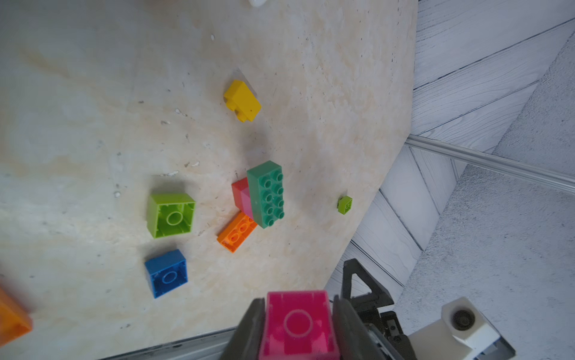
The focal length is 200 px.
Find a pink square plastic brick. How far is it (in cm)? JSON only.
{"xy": [298, 329], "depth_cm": 8.3}
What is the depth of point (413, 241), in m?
0.684
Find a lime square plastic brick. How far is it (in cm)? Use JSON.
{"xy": [170, 208], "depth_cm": 18.2}
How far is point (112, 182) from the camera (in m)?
0.156
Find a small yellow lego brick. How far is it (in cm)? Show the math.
Location: (242, 103)
Edge pixels: (232, 110), (251, 93)
Apparent size = √((251 − 232)² + (110 − 93)²) = 25 px
Actual size ≈ 2.6 cm
Distance = focal length × actual size / apparent size = 200 × 2.6 / 25 = 20.8 cm
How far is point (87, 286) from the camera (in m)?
0.170
